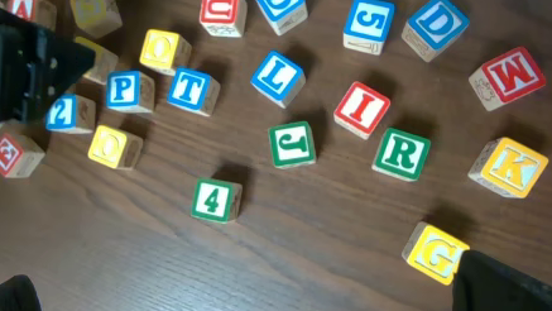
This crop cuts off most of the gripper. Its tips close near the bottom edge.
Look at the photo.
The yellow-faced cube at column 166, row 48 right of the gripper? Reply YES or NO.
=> NO
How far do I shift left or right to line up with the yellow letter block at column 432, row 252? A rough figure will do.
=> Right by 131mm
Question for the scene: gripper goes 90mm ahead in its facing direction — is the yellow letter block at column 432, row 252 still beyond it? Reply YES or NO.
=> YES
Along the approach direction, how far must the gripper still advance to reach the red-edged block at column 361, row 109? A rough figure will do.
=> 206mm
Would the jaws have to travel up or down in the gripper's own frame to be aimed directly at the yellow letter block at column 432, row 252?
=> Down
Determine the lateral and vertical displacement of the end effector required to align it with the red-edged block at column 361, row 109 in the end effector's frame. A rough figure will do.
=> Right by 90mm and down by 25mm
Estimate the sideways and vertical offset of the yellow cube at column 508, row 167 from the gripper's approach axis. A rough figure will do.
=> Right by 177mm and down by 50mm
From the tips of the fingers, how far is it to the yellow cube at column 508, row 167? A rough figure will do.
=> 247mm
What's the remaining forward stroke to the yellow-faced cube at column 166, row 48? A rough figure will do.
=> 269mm
